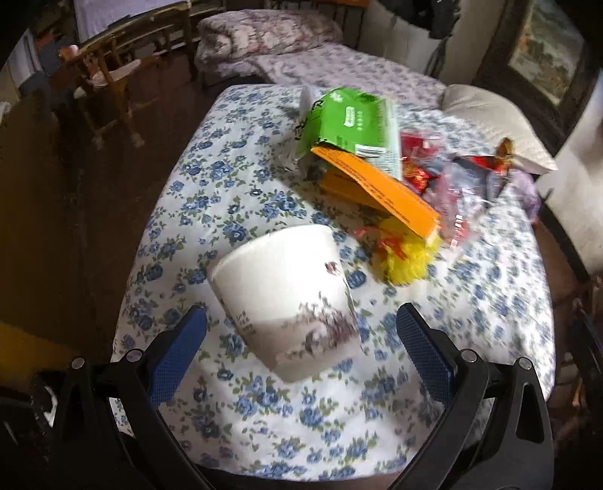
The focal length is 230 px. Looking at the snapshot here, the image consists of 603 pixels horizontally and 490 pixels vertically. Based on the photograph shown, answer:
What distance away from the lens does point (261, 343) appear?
12.4 centimetres

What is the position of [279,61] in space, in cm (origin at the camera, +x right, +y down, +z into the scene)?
(-9.8, -78.5, 78.7)

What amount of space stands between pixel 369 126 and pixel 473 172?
139 millimetres

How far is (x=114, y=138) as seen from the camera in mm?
1010

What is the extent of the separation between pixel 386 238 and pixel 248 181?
137 millimetres

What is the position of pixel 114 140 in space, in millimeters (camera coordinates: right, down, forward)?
(-1182, -639, 1002)

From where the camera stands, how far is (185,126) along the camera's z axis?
3.500ft

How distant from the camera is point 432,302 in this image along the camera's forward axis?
167 millimetres

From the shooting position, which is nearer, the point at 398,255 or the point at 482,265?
the point at 398,255

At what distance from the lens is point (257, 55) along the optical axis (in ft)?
2.75

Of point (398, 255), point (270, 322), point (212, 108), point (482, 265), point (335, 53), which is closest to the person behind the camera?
point (270, 322)

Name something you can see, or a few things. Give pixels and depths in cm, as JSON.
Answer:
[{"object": "orange box", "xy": [380, 192], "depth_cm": 14.9}, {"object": "green packet", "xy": [350, 121], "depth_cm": 16.6}, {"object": "table", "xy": [233, 407], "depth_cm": 12.5}, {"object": "white paper cup", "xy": [286, 301], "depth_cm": 12.3}]

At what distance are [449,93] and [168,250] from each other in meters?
1.16

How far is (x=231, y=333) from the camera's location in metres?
0.15

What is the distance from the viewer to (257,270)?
128 mm

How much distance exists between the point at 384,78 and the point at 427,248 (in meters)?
1.08

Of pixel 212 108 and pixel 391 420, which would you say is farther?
pixel 212 108

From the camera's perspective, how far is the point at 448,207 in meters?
0.17
